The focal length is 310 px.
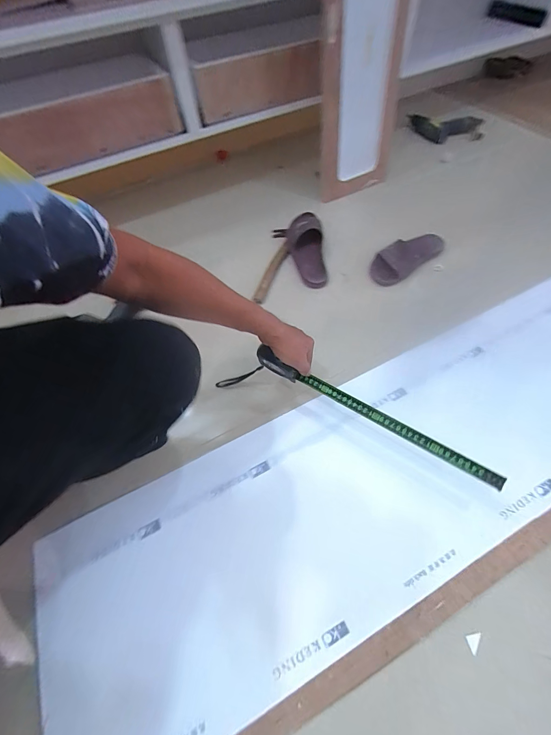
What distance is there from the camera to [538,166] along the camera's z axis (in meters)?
1.04

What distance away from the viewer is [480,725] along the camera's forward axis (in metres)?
0.41

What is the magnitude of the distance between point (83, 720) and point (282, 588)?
0.30 metres

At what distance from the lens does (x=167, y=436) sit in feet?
2.02

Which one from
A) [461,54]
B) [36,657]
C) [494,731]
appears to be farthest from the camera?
[461,54]

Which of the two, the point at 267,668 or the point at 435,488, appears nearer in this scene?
the point at 267,668

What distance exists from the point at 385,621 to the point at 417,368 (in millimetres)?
452

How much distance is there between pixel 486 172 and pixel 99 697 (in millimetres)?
1662

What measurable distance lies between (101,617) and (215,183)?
123.5 cm

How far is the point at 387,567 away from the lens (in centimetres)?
48.6

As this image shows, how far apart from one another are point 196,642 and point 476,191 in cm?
148.7

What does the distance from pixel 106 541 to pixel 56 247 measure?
0.50 m

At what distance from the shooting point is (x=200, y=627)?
0.47 meters

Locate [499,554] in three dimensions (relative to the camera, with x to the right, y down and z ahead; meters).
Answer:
(0.347, 0.291, 0.491)

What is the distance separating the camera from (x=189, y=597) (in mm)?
490

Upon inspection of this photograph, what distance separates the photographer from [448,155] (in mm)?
1148

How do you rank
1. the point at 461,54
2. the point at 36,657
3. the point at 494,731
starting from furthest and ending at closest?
the point at 461,54 → the point at 36,657 → the point at 494,731

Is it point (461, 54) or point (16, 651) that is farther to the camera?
point (461, 54)

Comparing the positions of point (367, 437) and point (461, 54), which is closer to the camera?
point (367, 437)

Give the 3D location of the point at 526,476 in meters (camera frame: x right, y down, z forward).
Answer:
(0.434, 0.189, 0.547)

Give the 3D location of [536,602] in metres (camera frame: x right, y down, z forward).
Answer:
(0.391, 0.353, 0.476)

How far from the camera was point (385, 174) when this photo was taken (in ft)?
3.15

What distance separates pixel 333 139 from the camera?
2.770 ft
